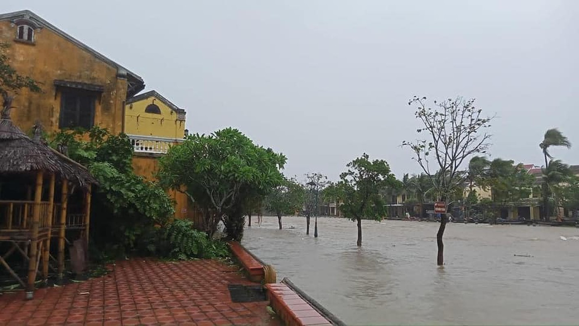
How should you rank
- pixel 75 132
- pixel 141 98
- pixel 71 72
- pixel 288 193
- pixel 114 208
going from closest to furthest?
pixel 114 208, pixel 75 132, pixel 71 72, pixel 141 98, pixel 288 193

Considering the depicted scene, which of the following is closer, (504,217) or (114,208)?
(114,208)

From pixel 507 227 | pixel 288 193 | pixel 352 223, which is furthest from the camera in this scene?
pixel 352 223

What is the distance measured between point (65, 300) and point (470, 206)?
2271 inches

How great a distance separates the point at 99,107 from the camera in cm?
1359

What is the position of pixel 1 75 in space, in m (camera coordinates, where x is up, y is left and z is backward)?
(2.17, 7.13, -11.08)

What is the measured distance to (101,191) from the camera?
31.3 feet

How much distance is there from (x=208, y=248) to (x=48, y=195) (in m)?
4.18

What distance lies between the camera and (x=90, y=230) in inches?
406

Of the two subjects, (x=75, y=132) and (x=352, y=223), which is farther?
(x=352, y=223)

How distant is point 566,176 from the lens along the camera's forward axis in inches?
1753

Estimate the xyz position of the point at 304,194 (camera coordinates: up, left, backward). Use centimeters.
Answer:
(-239, -112, -3381)

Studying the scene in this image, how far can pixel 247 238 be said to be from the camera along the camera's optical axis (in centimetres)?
2347

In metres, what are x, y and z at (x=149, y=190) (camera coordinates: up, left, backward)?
(-0.62, 3.16, -10.08)

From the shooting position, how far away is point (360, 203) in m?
18.2

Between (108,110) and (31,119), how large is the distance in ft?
6.90

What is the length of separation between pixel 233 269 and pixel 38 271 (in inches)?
137

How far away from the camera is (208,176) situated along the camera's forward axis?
12344 millimetres

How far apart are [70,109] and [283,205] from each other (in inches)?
817

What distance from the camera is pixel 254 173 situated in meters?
12.0

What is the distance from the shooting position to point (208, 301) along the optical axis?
6.07 m

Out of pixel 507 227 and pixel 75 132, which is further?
pixel 507 227

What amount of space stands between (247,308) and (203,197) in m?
8.02
